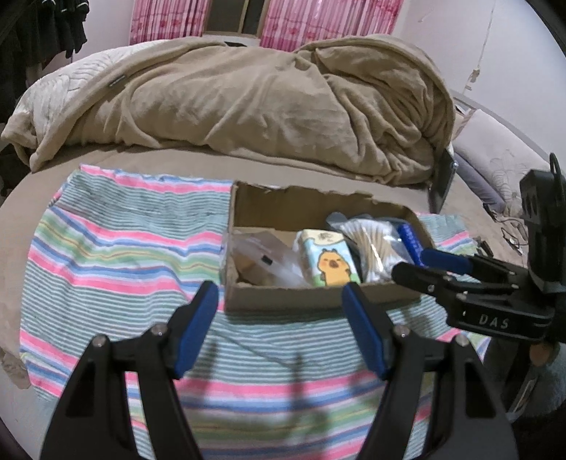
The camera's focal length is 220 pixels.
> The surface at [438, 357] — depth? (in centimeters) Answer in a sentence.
The range from the camera to the surface at [438, 357] is 6.1 centimeters.
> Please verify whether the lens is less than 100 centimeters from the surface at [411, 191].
Yes.
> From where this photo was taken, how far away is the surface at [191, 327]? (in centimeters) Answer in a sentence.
Relative to the camera, the surface at [191, 327] sits at a depth of 8.0 centimeters.
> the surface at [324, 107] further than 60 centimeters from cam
No.
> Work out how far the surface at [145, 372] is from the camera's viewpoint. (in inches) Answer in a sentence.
Relative to the camera, the surface at [145, 372] sits at a depth of 2.0 inches.
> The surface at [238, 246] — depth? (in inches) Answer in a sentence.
Looking through the camera, the surface at [238, 246] is about 6.8 inches away.
